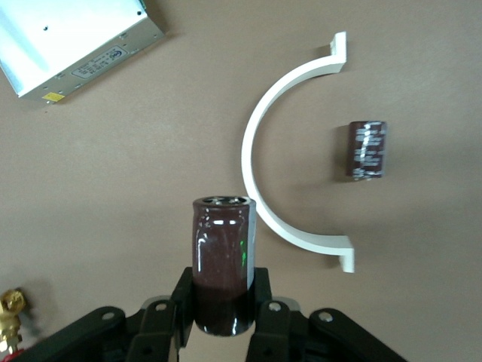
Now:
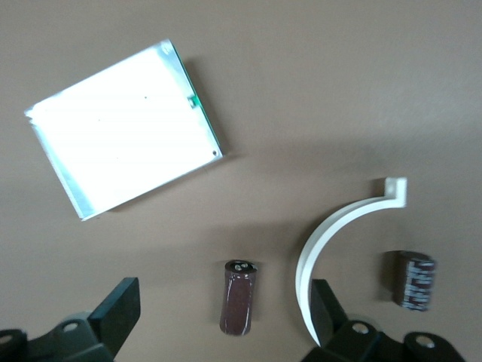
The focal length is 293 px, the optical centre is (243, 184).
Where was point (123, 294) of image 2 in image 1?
on the gripper
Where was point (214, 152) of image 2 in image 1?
[138, 13]
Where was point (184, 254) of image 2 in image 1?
[131, 144]
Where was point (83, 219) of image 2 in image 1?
[20, 94]
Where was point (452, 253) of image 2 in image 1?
[410, 125]
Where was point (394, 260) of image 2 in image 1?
[345, 134]
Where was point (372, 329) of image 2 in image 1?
on the gripper
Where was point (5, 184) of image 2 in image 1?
out of view
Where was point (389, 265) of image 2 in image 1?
[342, 142]
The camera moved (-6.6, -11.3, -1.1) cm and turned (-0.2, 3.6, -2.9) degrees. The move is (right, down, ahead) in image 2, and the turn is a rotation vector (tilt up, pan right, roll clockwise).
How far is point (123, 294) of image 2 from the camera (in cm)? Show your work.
Match in image 1: it moves with the camera, so can't triangulate
Depth: about 13.1 cm
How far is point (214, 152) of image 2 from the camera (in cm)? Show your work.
Match in image 1: (138, 13)
Lens distortion: small
Corrected for the turn = (138, 13) rotated by (0.2, -3.6, 2.9) degrees = (126, 2)
Parallax in y = 2 - 152 = -150 px
Pixels from centre = 2 - 184 = -182 px
Depth = (focal length * move down - pixels from centre * move ahead) / parallax = (293 * (-11.3) - (-182) * (-1.1)) / (-150) = (-3310.9 - 200.2) / (-150) = -3511.1 / (-150) = 23.4 cm
